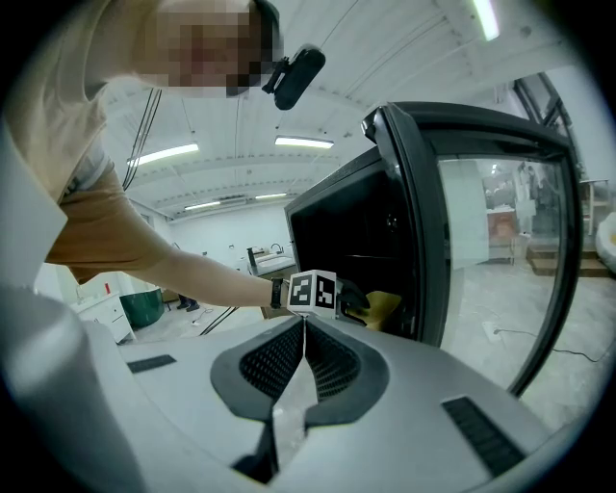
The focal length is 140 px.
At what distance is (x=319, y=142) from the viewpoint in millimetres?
2508

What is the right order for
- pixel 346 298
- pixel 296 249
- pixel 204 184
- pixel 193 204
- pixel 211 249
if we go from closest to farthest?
pixel 346 298 → pixel 296 249 → pixel 204 184 → pixel 193 204 → pixel 211 249

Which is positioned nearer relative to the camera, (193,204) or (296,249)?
(296,249)

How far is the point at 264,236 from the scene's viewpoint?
511.2 cm

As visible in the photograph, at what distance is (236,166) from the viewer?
9.486 feet

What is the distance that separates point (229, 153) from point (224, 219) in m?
2.698

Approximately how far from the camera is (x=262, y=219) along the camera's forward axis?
5.064 metres

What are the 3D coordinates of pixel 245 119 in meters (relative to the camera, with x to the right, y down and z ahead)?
(-0.944, -1.957, 1.820)

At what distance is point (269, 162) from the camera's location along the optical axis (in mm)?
3220

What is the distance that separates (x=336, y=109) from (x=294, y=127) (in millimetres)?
893

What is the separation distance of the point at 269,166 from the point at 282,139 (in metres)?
1.479

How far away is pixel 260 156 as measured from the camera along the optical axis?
3065 mm

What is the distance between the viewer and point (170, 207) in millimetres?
3414

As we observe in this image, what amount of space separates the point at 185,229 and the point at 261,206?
2912mm

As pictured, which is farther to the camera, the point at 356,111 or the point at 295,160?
the point at 295,160

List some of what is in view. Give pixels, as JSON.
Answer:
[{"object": "glass door", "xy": [491, 240]}]

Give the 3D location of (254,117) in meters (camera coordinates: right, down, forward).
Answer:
(-0.809, -1.995, 1.840)

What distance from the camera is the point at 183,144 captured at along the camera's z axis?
1727 millimetres
